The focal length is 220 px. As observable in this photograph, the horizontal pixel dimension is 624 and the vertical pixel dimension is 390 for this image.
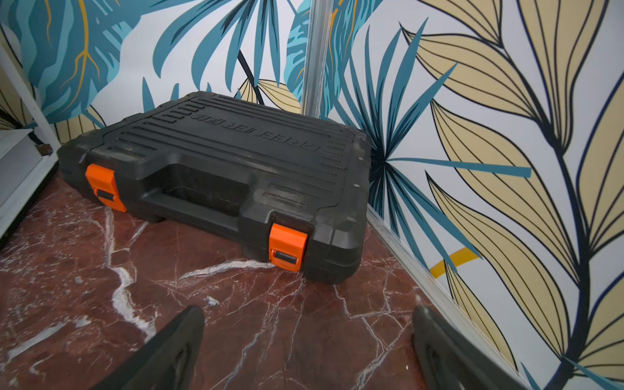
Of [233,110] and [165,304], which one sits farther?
[233,110]

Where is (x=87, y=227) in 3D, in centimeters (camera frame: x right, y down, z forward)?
(-26.7, 4.1, 26.6)

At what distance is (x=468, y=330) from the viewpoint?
277 mm

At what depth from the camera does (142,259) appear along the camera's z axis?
0.804 feet

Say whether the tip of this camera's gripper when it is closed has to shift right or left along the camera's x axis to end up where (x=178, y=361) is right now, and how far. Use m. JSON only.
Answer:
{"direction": "left", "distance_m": 0.049}

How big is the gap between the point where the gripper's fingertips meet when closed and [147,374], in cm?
5.7

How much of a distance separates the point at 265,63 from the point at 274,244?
421mm

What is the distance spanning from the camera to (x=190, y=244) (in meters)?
0.27

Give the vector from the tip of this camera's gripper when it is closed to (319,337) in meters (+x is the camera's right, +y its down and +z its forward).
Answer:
(0.012, 0.080, 0.115)

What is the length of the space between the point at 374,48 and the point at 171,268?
1.386ft

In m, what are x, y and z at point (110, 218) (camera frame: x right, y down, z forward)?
(-0.253, 0.032, 0.281)

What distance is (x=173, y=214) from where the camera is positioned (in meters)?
0.24

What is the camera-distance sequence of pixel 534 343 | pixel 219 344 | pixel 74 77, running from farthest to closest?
pixel 74 77, pixel 534 343, pixel 219 344

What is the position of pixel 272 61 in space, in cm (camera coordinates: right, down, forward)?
(-7.7, -27.4, 49.5)

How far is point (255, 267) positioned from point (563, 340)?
32.0cm

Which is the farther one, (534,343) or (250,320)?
(534,343)

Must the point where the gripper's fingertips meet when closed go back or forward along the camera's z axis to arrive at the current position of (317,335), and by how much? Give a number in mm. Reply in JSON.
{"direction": "forward", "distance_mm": 116}

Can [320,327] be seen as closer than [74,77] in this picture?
Yes

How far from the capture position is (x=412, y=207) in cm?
35.6

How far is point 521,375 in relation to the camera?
25.4cm

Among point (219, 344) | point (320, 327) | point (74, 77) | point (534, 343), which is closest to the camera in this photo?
point (219, 344)

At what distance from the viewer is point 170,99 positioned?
45.3 centimetres

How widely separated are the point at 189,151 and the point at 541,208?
38.8cm

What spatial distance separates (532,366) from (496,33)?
0.34m

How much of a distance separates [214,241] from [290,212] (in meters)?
0.12

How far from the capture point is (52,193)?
0.979 feet

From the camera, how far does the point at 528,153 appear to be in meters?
0.21
